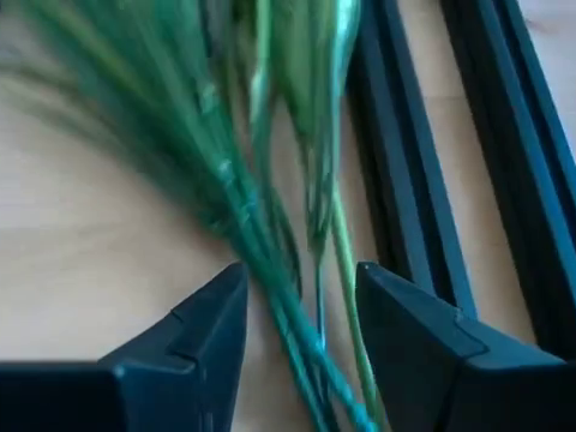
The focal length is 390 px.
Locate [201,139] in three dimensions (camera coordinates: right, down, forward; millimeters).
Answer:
(-27, -23, 117)

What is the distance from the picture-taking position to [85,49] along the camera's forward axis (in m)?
0.13

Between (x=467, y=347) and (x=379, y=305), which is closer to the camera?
(x=467, y=347)

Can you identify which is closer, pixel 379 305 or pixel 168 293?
pixel 379 305

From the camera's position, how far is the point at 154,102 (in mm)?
120

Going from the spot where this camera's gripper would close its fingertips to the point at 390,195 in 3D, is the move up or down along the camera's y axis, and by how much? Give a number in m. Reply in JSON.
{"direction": "up", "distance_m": 0.025}

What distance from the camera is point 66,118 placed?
0.14m

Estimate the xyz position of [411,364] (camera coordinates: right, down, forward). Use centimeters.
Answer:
(2.5, 3.0, 8.0)

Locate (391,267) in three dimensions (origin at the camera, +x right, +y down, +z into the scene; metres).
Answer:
(0.036, 0.018, 0.137)

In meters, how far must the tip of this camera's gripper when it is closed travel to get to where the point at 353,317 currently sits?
0.03

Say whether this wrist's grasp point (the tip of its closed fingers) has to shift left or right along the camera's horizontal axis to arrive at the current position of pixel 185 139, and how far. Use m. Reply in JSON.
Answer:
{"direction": "left", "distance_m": 0.037}

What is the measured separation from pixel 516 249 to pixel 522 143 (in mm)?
39

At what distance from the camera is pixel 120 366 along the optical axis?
0.116ft

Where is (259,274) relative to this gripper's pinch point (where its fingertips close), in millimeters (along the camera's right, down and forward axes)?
(-14, 1, 15)

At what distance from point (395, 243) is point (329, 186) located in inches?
1.19

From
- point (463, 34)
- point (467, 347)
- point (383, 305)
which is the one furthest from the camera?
point (463, 34)

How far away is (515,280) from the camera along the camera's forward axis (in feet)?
0.47

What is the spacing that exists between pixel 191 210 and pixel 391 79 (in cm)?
9.3

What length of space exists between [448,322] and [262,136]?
83 millimetres

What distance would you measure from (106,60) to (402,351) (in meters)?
0.12

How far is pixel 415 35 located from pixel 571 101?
71 millimetres

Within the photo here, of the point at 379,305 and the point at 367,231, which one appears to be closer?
the point at 379,305

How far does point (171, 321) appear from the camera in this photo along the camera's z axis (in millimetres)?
69

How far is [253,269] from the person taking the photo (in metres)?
0.12

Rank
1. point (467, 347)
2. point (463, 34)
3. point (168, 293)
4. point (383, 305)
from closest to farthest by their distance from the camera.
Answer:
point (467, 347) < point (383, 305) < point (168, 293) < point (463, 34)

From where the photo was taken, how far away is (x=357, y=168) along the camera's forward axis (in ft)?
0.50

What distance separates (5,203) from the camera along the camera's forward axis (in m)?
0.13
